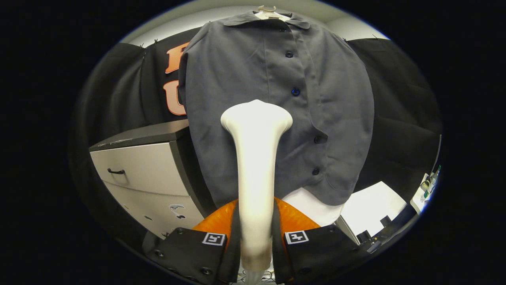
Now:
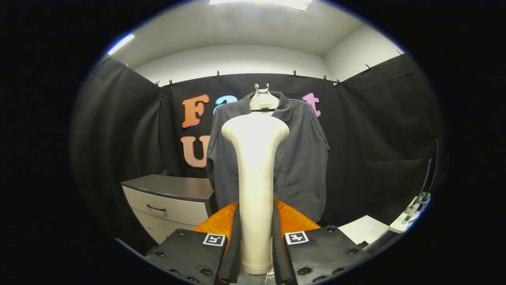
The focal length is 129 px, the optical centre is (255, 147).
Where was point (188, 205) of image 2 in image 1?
[146, 152]
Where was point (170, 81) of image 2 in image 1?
[156, 40]
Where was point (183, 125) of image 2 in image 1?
[166, 71]
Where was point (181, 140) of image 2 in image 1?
[163, 88]
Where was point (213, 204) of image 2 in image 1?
[187, 147]
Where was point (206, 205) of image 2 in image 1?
[172, 145]
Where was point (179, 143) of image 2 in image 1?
[162, 91]
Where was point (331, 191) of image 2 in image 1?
hidden
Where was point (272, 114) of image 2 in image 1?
[285, 20]
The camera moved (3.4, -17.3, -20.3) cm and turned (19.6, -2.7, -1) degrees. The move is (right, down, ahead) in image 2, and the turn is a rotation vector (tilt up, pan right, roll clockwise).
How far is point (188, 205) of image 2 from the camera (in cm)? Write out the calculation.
Same point in image 1: (146, 152)
Lens distortion: too large to triangulate
Estimated depth: about 39.7 cm
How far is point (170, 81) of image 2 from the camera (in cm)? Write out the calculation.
Same point in image 1: (156, 40)
Lens distortion: too large to triangulate
Estimated depth: about 109.2 cm
